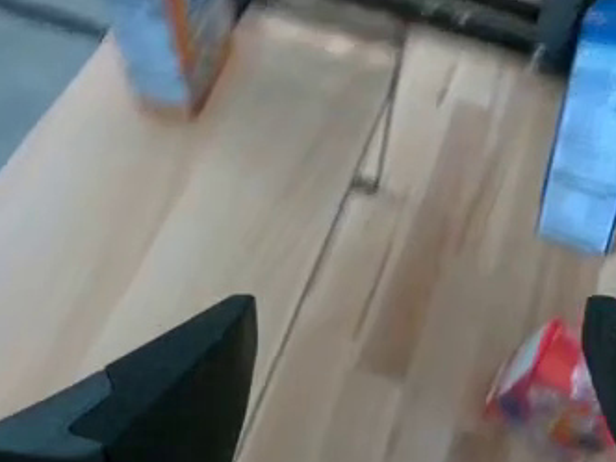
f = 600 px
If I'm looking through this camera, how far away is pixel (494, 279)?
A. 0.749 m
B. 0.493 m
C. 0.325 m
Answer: B. 0.493 m
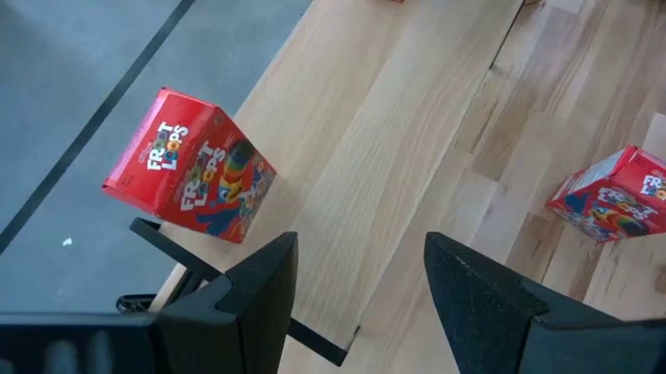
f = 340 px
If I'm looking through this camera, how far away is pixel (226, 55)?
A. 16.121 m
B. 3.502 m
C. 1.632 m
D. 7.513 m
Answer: C. 1.632 m
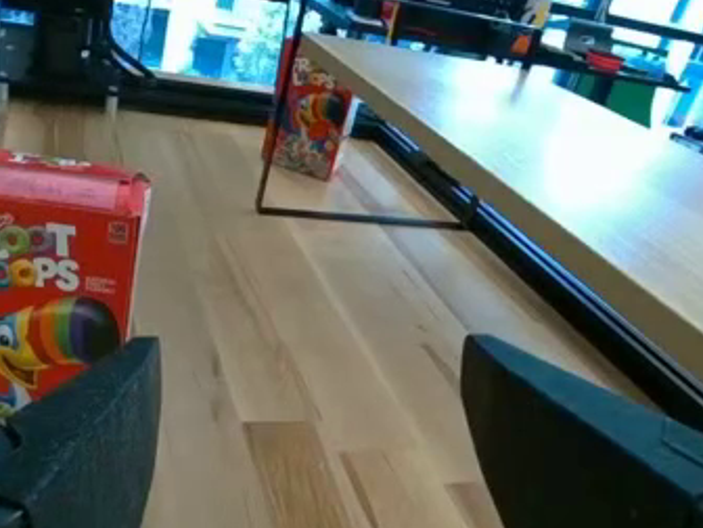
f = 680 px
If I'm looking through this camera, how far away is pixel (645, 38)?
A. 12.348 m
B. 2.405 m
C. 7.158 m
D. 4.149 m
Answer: D. 4.149 m
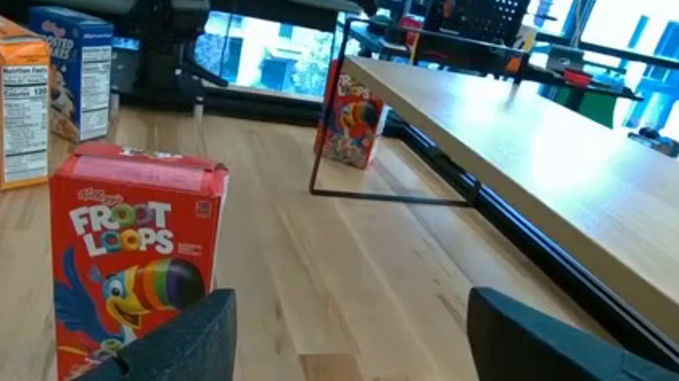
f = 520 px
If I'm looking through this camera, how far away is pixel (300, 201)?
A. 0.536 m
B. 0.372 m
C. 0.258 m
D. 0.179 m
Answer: A. 0.536 m
